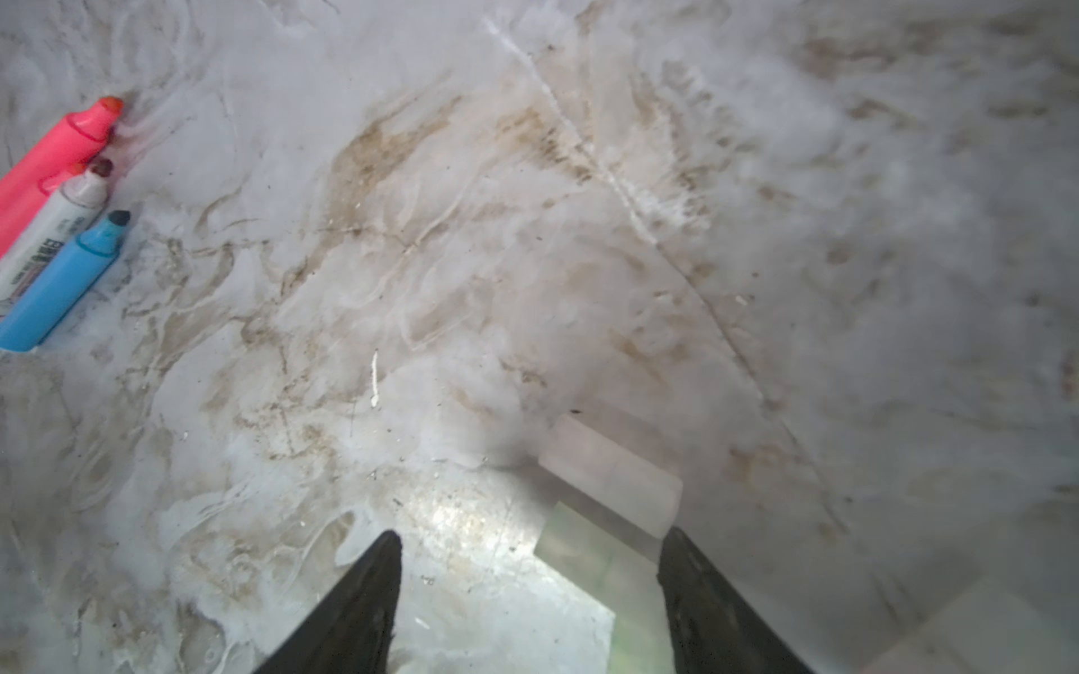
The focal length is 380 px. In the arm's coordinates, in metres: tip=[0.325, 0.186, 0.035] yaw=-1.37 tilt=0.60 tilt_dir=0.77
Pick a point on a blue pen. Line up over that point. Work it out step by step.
Blue pen: pixel (84, 258)
Spot straight below the gripper: (557, 517)
Offset right in the picture ≈ -0.226 m
Offset up in the picture ≈ 0.086 m
Picture right, in the arm's axes = (cos(yaw), sin(yaw)) = (cos(-1.37), sin(-1.37)) = (0.199, -0.980)
Picture up, in the arm's axes = (-sin(yaw), cos(yaw)) = (0.980, 0.199)
Move = offset right × picture right + offset up × picture up = -0.226 × (0.199, -0.980) + 0.086 × (0.980, 0.199) = (0.039, 0.239) m
Target = tip + move = (0.325, 0.186) + (0.039, 0.239) = (0.364, 0.425) m
Distance to move = √(0.039² + 0.239²) = 0.242 m
Lined up to begin with (within 0.02 m)? 0.242 ≥ 0.02, so no
